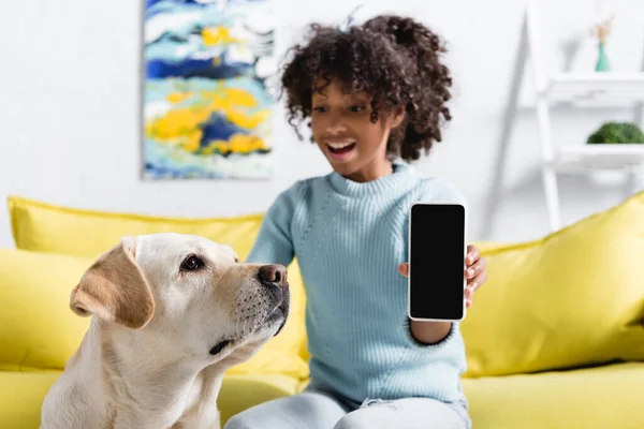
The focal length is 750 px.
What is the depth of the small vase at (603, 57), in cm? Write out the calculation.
Edges: (602, 42), (602, 71)
Physical size ≈ 8.8 cm
Size in pixels = 71 − 42 = 29 px
Distance from the camera = focal length × physical size / size in pixels = 750 × 8.8 / 29 = 227.6 cm
